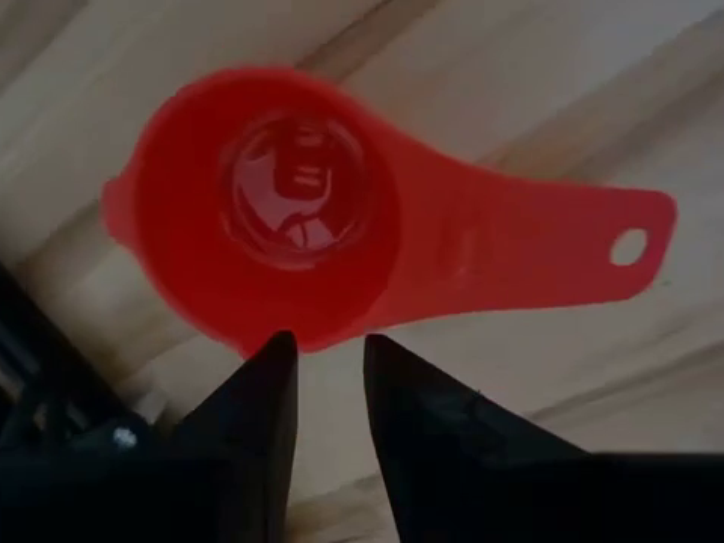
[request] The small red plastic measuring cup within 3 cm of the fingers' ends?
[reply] no
